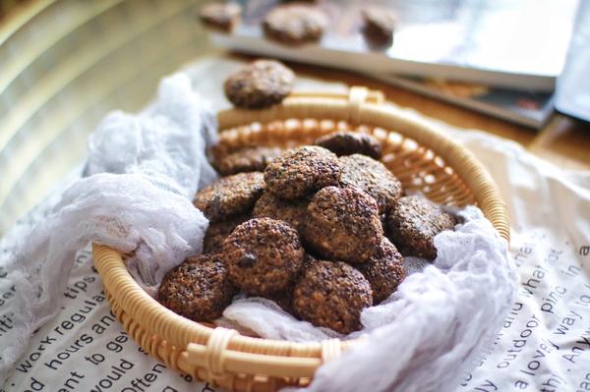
The oat cookie at column 343, row 224 and the brown cookie at column 263, row 255 sit about 0.053 metres from each other.
The oat cookie at column 343, row 224 has a width of 0.051 metres.
In this image, the depth of the oat cookie at column 343, row 224 is roughly 0.495 metres.
The physical width of the brown cookie at column 263, row 255 comes out to 0.047 metres.
